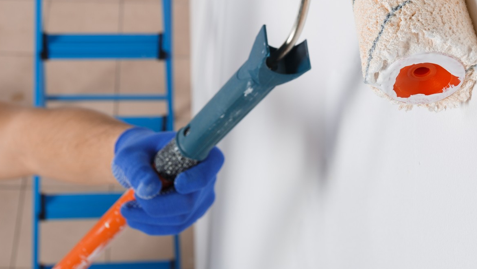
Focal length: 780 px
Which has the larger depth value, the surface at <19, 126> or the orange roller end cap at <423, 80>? surface at <19, 126>
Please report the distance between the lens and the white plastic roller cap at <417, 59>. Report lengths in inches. 20.7
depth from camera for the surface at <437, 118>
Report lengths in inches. 22.8
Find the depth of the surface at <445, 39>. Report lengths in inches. 20.4
